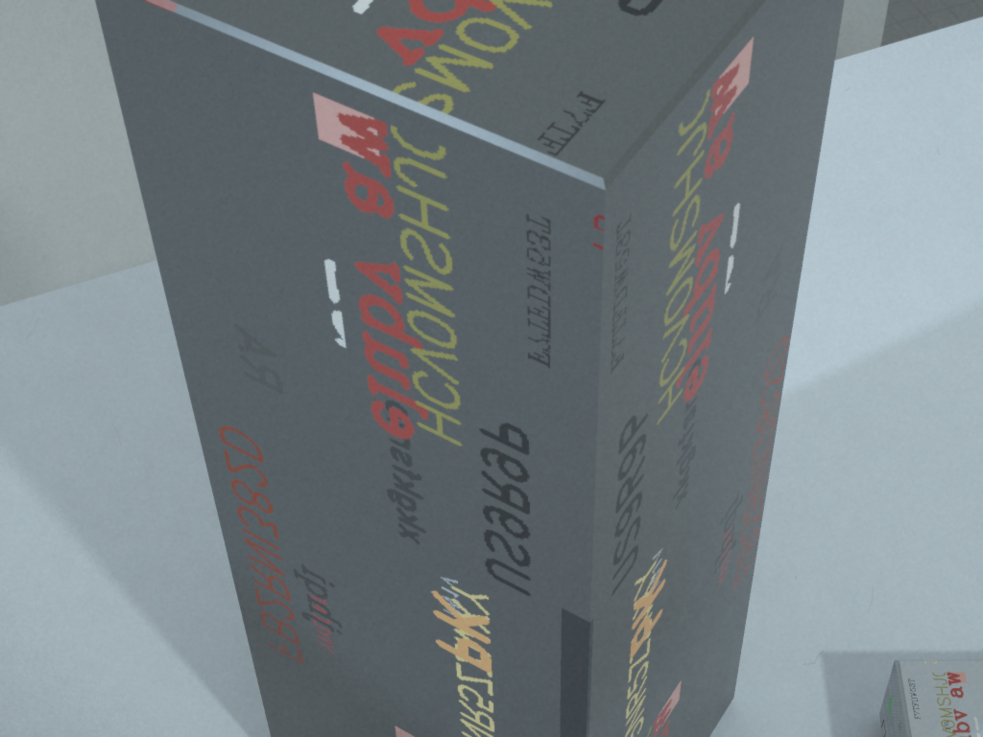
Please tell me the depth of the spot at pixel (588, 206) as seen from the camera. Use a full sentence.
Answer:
The depth at the spot at pixel (588, 206) is 7.9 inches.
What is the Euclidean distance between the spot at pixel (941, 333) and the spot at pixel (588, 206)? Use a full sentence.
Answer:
Measured point to point, the spot at pixel (941, 333) and the spot at pixel (588, 206) are 11.2 inches apart.
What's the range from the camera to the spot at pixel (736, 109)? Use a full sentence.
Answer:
The spot at pixel (736, 109) lies at roughly 8.9 inches from the camera.
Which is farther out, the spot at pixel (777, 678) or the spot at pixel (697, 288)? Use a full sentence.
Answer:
Of the spot at pixel (777, 678) and the spot at pixel (697, 288), the one sitting further away is the spot at pixel (777, 678).
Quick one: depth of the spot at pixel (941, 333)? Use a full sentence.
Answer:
The camera sees the spot at pixel (941, 333) at a depth of 18.2 inches.
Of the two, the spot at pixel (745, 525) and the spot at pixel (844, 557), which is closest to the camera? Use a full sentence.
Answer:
Between the spot at pixel (745, 525) and the spot at pixel (844, 557), the one closer to the camera is the spot at pixel (745, 525).
